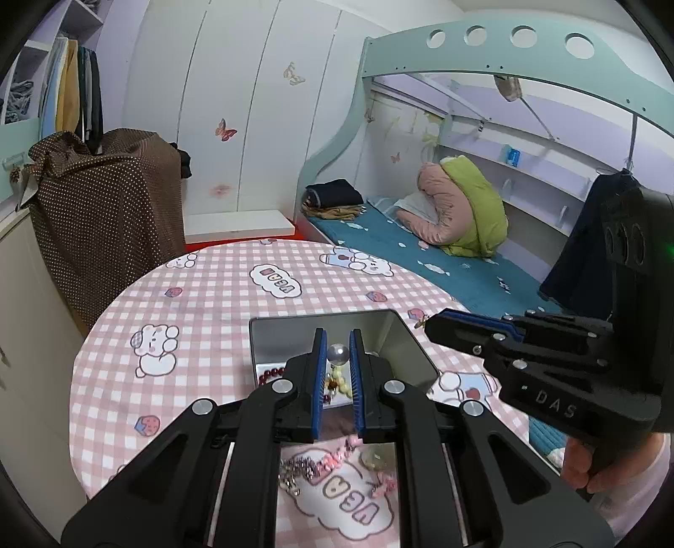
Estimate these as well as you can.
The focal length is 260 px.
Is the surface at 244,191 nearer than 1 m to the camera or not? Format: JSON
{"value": false}
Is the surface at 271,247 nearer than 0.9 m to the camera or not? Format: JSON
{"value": true}
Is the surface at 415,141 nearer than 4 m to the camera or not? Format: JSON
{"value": true}
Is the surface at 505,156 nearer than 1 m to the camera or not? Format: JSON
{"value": false}
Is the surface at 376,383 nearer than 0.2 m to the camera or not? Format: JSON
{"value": true}
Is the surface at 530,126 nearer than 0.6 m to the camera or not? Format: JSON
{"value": false}
